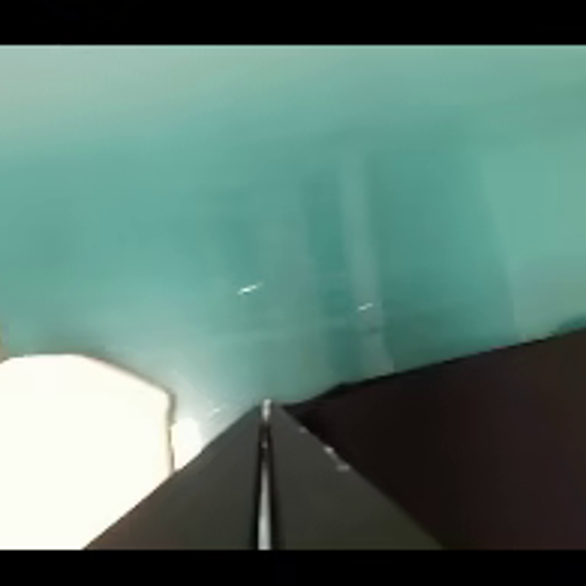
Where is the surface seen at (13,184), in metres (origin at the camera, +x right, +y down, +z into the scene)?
(-0.195, -0.076, 0.500)

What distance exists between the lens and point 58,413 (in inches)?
18.10

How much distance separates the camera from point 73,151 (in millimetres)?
509

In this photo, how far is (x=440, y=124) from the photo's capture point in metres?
0.522

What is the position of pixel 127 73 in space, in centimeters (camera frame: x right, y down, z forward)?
(-12.0, -15.9, 52.4)

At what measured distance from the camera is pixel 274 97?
523mm

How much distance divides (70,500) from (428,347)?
0.250 m

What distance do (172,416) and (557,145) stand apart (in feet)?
1.061

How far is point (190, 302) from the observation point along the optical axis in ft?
1.598

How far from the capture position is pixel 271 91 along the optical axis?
52.4cm

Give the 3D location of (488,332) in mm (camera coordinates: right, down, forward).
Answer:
(129, 26, 480)

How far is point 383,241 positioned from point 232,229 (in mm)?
104

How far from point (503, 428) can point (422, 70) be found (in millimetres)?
263

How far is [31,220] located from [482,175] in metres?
0.314

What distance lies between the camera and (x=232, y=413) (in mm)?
466

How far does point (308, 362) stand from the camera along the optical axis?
19.01 inches

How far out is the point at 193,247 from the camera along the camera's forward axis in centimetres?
49.5

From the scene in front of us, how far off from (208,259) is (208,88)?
12.9 centimetres
